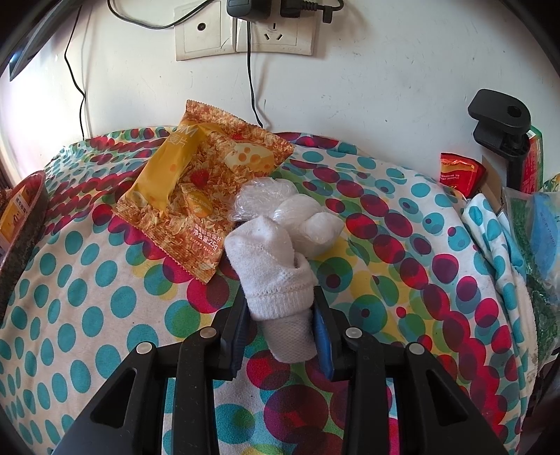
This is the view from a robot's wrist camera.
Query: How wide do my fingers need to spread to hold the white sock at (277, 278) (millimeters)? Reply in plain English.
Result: The real-world width of the white sock at (277, 278) is close to 34 millimeters.
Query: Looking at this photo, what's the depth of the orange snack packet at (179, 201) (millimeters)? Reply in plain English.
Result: Relative to the camera, the orange snack packet at (179, 201) sits at a depth of 138 millimeters.
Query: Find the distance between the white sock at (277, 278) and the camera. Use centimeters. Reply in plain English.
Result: Relative to the camera, the white sock at (277, 278) sits at a depth of 9.5 centimeters.
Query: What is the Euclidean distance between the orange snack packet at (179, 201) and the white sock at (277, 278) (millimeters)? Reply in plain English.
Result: distance from the orange snack packet at (179, 201) to the white sock at (277, 278) is roughly 93 millimeters
